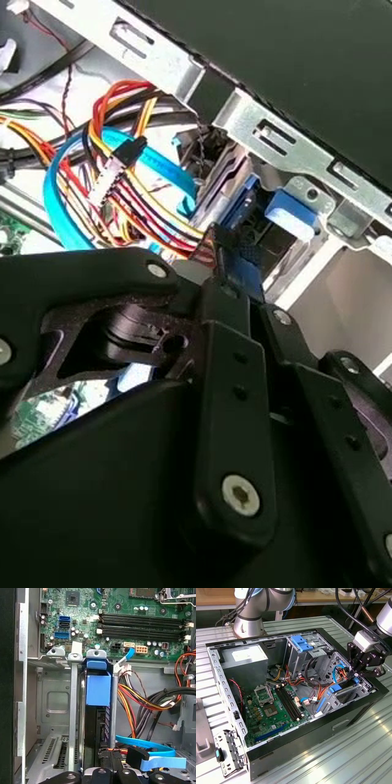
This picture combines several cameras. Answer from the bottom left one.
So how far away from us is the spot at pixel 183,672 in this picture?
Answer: 0.303 m
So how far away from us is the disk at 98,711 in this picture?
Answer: 0.171 m
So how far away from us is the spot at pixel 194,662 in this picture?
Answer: 0.308 m
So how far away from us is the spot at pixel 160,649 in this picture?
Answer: 0.314 m
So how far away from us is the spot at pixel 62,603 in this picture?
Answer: 0.296 m
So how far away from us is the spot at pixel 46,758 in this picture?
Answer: 0.220 m
